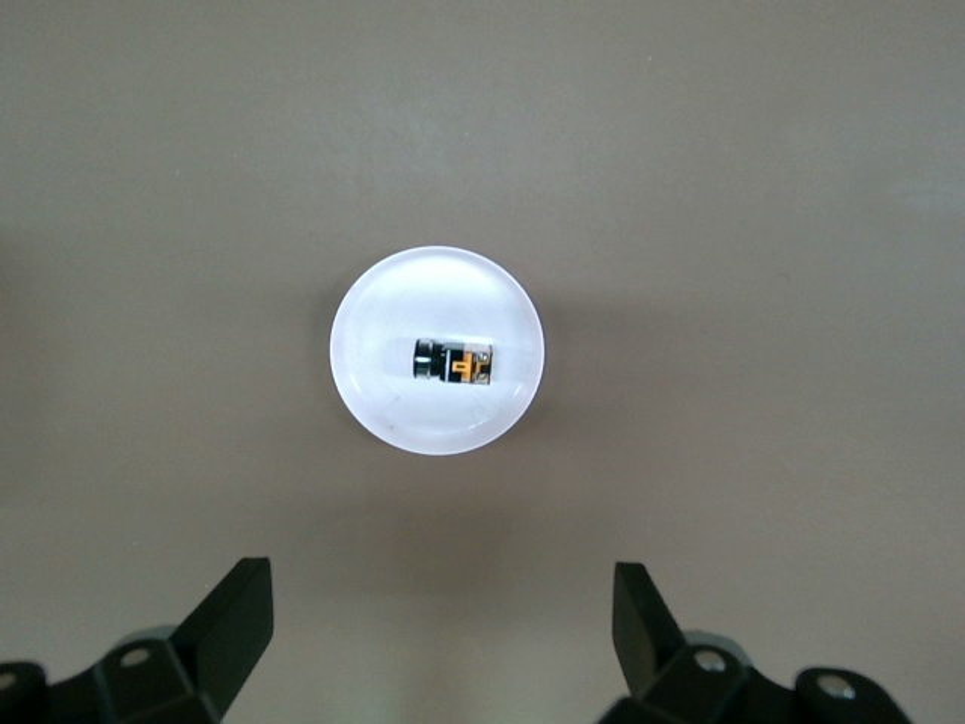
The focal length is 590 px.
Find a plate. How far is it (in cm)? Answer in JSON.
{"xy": [444, 294], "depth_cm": 50.5}
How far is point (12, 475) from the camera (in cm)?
53.2
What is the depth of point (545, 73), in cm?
47.4
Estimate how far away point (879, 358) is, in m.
0.543
